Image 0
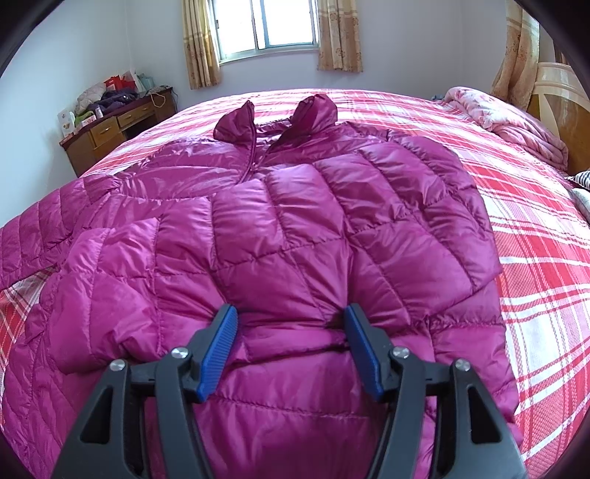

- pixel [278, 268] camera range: 124 mm
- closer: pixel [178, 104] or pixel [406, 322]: pixel [406, 322]
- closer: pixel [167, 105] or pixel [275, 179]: pixel [275, 179]
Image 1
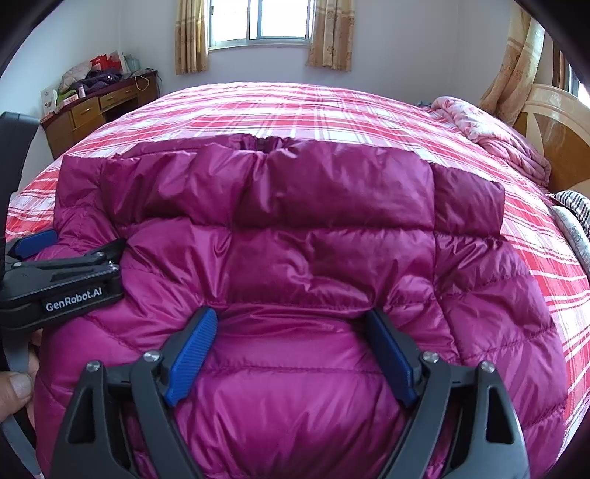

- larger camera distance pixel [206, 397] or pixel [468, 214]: pixel [468, 214]
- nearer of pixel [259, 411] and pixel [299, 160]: pixel [259, 411]
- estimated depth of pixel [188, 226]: 132 mm
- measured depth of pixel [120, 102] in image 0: 1260 mm
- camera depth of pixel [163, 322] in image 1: 107 mm
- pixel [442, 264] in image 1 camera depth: 122 mm
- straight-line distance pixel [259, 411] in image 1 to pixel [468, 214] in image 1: 173 mm
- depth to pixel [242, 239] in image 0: 136 mm
